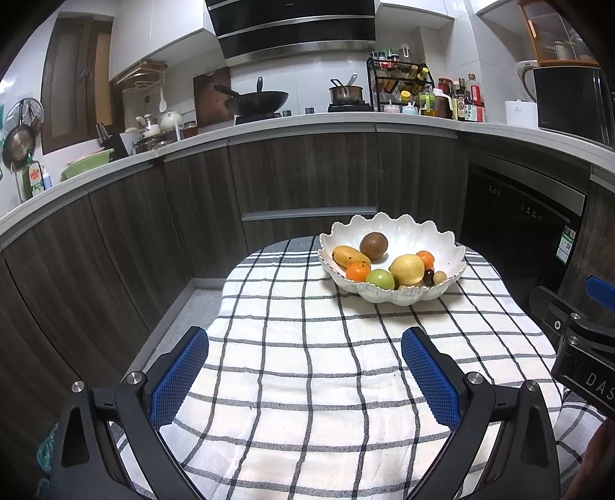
Of the spot at (x=447, y=177) and the spot at (x=195, y=419), which sits deeper in the scene? The spot at (x=447, y=177)
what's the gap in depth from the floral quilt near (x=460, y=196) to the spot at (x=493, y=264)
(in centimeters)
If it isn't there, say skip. skip
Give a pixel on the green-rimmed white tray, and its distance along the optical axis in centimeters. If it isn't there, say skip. skip
At what distance from the camera does the checked cloth near (x=308, y=385) appear? (in centimeters)
If it isn't there, say skip. 26.2 centimetres
What is the distance between the camera and the spot at (x=450, y=168)? (in centimeters) 79.0 centimetres
